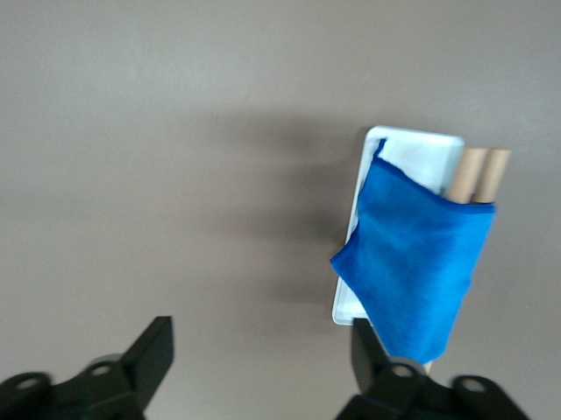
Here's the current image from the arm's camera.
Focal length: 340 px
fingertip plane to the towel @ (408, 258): 13 centimetres.
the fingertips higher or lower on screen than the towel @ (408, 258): Lower.
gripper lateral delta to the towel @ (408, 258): Right 12 centimetres.
